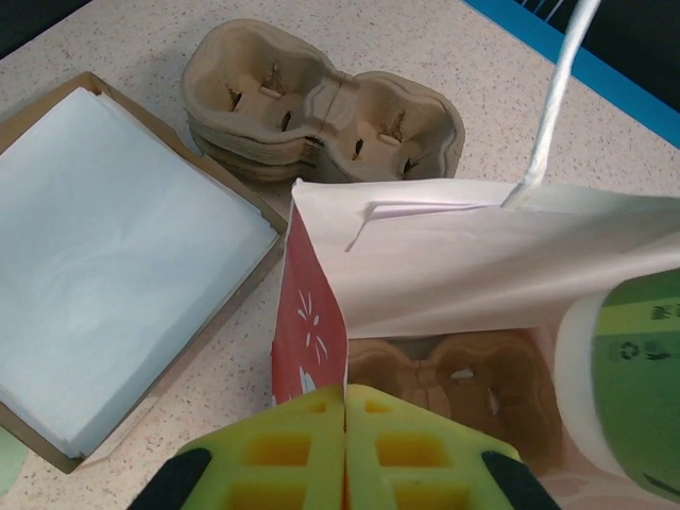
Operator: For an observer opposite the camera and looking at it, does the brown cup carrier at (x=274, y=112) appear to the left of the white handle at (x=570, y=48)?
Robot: no
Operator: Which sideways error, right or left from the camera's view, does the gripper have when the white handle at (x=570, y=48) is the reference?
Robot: left
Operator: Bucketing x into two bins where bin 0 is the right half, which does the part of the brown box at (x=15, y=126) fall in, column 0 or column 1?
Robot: column 1
